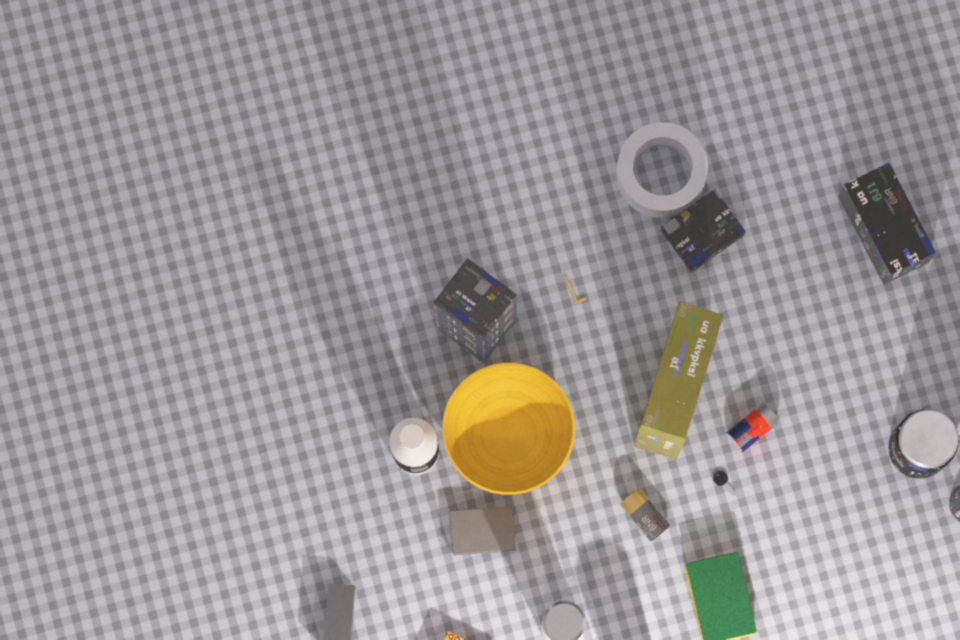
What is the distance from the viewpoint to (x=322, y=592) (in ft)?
13.029

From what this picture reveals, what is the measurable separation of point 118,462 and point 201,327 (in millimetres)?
201

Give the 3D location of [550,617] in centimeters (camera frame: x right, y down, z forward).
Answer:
(8.5, 36.0, 382.9)

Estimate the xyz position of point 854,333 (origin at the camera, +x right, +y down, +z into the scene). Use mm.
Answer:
(475, 17, 4017)

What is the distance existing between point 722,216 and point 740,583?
1.530 feet

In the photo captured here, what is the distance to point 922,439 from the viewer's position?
3887mm

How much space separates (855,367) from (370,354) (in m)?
0.615

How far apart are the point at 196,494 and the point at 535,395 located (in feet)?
1.461

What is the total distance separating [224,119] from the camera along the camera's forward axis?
13.354 feet

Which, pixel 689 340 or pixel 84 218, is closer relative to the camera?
pixel 689 340

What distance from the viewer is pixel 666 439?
3.834 m

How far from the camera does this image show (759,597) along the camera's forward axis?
3.964 m

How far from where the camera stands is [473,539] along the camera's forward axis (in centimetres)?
395.9

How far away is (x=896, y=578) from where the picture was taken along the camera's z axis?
3.966 meters

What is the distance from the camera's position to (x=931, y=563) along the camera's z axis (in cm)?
396.9
